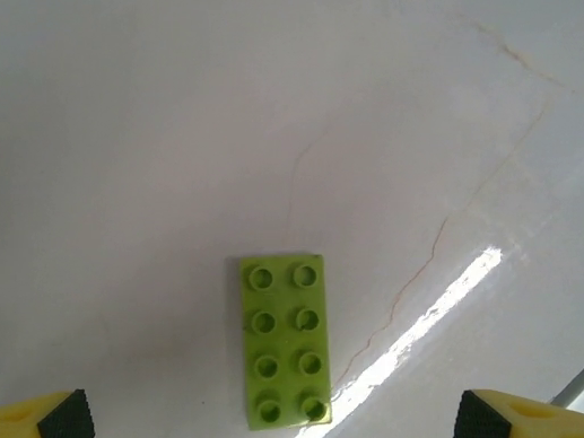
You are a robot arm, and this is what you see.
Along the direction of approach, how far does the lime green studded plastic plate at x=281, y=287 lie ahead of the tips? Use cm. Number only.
7.4
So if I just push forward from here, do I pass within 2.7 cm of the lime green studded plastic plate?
Yes.
